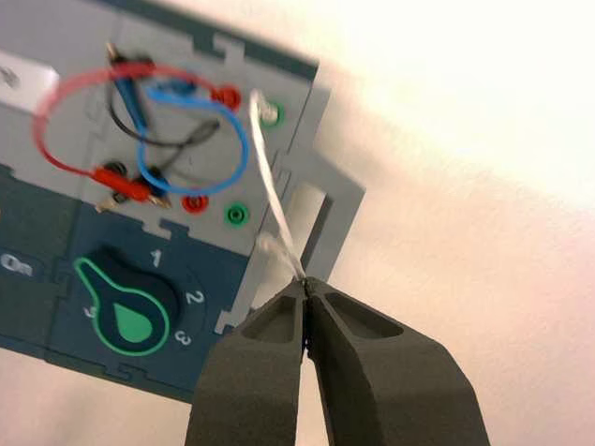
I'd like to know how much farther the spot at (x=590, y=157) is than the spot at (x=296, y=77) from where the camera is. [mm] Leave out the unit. 98
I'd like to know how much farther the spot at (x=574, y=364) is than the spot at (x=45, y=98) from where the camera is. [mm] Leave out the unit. 154
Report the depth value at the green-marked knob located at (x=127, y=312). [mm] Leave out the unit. 212
